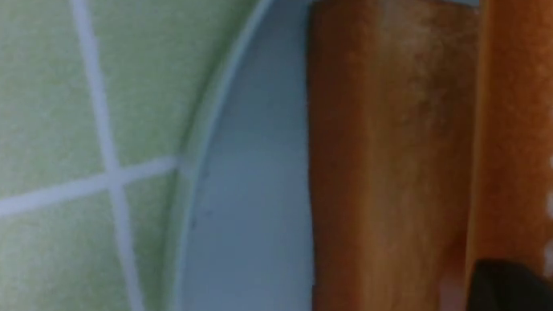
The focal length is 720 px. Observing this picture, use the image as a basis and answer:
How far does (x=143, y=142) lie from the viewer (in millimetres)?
134

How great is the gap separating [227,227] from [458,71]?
0.059m

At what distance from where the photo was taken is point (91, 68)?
0.128m

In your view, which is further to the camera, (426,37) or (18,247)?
(426,37)

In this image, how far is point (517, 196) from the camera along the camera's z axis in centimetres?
12.0

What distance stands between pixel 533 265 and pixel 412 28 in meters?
0.053

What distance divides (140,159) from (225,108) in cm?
1.9

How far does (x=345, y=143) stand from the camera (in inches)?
5.62

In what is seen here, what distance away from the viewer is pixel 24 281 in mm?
122

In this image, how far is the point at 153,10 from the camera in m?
0.135

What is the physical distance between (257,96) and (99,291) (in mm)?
48

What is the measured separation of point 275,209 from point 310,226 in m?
0.010

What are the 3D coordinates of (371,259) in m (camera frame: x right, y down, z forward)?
(0.018, 0.020, 0.141)

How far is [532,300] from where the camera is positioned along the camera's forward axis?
98mm

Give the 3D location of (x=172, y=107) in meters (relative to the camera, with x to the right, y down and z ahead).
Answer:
(-0.020, -0.009, 0.138)

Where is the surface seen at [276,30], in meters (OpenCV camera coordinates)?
(0.000, -0.025, 0.147)

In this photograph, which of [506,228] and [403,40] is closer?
[506,228]

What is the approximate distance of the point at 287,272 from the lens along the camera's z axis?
0.153 m

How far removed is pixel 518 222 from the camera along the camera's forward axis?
119mm

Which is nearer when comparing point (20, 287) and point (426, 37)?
point (20, 287)
